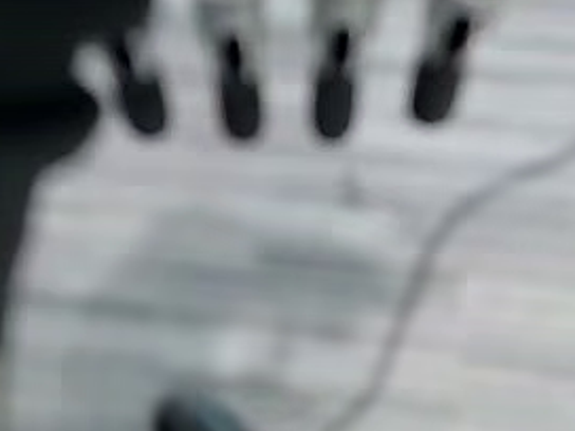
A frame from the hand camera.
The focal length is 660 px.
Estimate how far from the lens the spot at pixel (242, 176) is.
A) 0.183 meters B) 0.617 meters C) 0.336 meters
B

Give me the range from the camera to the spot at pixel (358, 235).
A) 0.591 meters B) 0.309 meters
A

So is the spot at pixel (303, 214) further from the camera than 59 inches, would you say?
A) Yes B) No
B

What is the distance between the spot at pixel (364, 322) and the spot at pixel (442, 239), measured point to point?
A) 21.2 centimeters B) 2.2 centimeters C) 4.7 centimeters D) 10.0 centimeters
D

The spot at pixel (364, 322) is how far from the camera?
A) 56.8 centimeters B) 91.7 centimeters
A

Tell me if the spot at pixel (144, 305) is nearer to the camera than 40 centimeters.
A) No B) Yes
A

